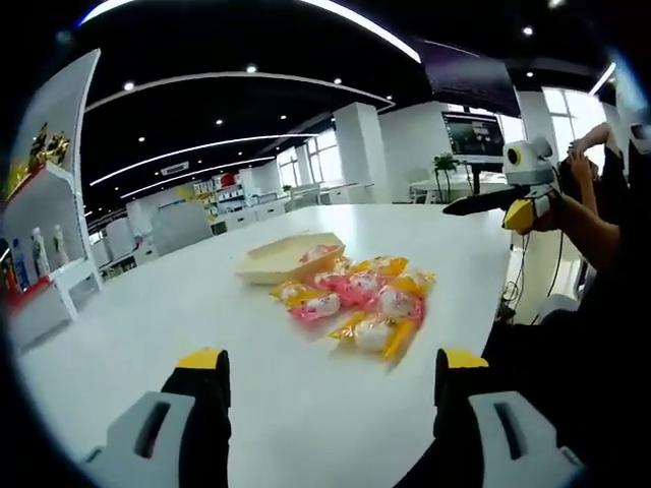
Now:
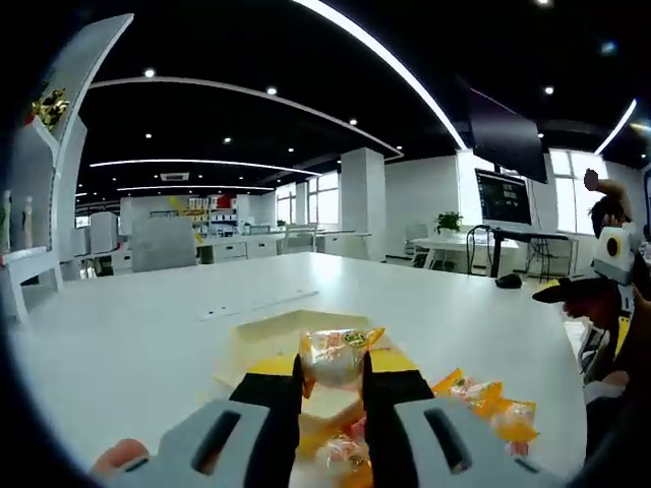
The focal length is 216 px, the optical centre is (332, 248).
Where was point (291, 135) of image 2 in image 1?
[280, 104]
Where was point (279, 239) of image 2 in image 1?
[286, 202]
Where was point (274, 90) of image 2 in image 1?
[253, 68]
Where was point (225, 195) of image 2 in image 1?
[227, 173]
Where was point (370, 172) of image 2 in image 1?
[365, 125]
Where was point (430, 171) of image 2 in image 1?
[424, 116]
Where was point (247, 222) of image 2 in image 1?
[254, 193]
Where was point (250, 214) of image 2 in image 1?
[256, 185]
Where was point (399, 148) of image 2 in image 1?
[389, 98]
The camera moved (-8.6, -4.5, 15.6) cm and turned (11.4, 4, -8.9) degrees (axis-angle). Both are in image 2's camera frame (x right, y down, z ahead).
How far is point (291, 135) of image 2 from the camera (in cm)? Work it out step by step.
Match in image 1: (280, 104)
Lens distortion: too large to triangulate
Estimated depth ≈ 377.1 cm
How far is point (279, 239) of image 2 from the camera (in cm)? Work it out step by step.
Match in image 1: (286, 202)
Lens distortion: small
Without the rotation = (286, 202) rotated by (-11.4, -4, 8.9) degrees = (276, 237)
Disparity in x = 276 − 279 = -3 px, too small to triangulate
Estimated depth ≈ 269.6 cm
